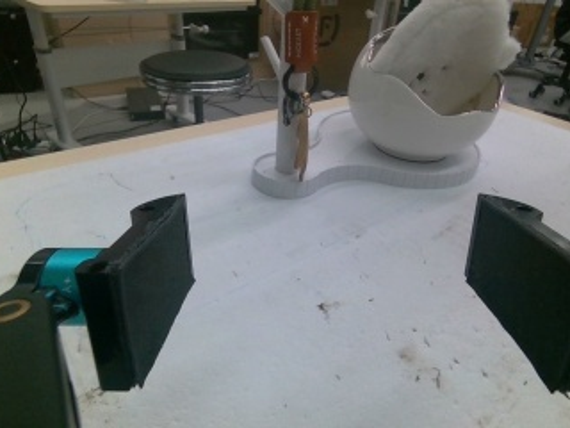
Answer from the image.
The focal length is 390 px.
Q: Between point <11, 263> and point <230, 402>, which is further from where the shot was taken? Tell me briefly.
A: Point <11, 263> is the farther one.
Q: Say the depth of the white cloth-like wad at pixel <453, 45>. I need it in meters. Tell me briefly.
A: 0.301 metres from the camera.
Q: Where along the depth axis is the upright peg at pixel <285, 134>, counting from the camera? I need it in meters. Tell me briefly.
A: It's 0.310 metres away.
Q: How far does the upright peg at pixel <285, 134> sit from the white cloth-like wad at pixel <453, 45>? I need it in meters. Tell me briefly.
A: About 0.150 metres.
Q: How much distance separates the camera from point <57, 163>? I need it in meters. Tell me briefly.
A: It's 0.343 metres away.
Q: whats closer to the camera point <109, 134> or point <193, 66>
Tell me briefly.
A: Point <193, 66>.
Q: For this image, determine the depth of point <180, 364>. I need it in meters. Tell me briefly.
A: The camera is 0.188 metres from point <180, 364>.
